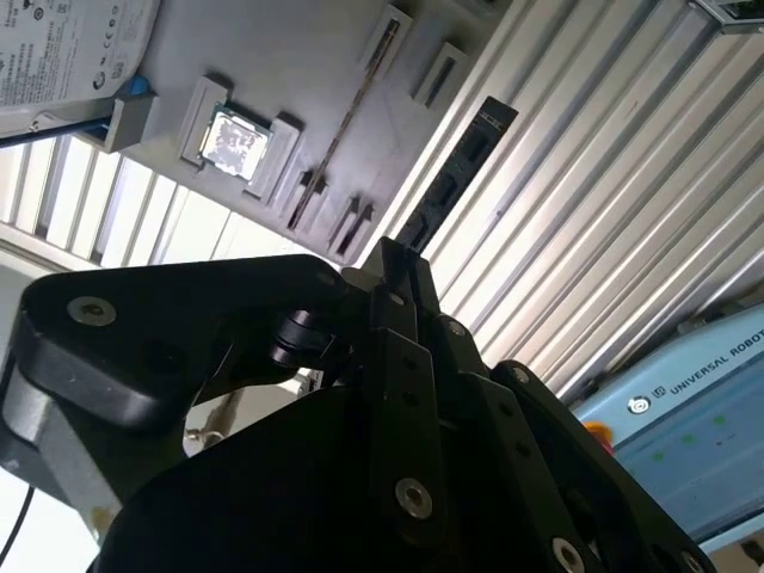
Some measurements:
So how long's the ram near column 462, row 165?
Answer:
52 millimeters
How far back from the lens is the ribbed metal table near column 621, row 215?
Answer:
324 millimeters
Measure how far the ribbed metal table near column 621, row 215 and the ram near column 462, row 165 are from each other.
Answer:
231 millimeters
